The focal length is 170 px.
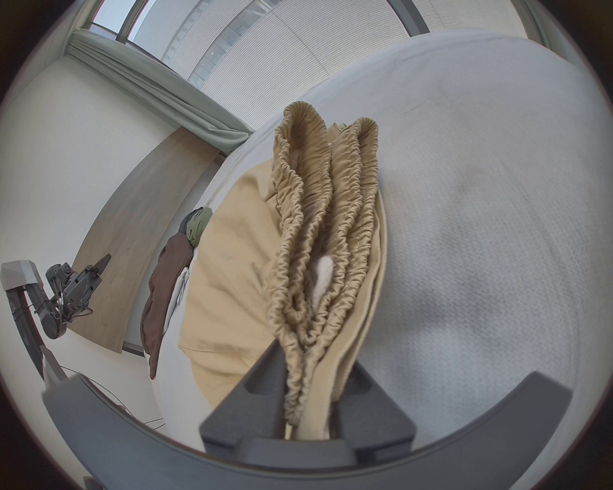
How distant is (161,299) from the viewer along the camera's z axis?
0.337 m

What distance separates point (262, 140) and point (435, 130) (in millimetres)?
561

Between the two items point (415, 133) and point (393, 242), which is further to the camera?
point (415, 133)

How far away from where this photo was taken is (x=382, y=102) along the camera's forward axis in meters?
0.153

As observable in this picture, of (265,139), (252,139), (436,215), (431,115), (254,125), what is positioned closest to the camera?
(436,215)

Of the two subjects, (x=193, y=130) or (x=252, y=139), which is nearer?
(x=252, y=139)

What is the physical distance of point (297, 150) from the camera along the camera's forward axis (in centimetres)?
9.7

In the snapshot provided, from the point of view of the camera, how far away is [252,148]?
56.2cm

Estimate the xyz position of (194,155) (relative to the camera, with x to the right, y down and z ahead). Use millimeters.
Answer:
(-800, -654, 970)

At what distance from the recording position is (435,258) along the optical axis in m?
0.062

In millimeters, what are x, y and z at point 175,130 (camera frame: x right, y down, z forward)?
(-945, -841, 860)

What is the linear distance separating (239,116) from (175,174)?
604 millimetres

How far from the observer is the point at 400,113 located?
0.122 metres

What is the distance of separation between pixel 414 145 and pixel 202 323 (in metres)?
0.221

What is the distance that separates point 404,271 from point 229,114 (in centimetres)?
134.4

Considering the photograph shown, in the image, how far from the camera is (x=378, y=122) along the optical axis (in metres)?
0.136

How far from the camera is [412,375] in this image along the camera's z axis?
0.047 meters

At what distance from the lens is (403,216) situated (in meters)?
0.081

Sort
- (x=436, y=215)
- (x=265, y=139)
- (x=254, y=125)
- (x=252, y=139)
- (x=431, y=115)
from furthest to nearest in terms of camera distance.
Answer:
(x=254, y=125) > (x=252, y=139) > (x=265, y=139) > (x=431, y=115) > (x=436, y=215)

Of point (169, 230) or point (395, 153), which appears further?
point (169, 230)

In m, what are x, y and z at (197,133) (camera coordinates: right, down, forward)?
(-0.761, -0.793, 0.903)
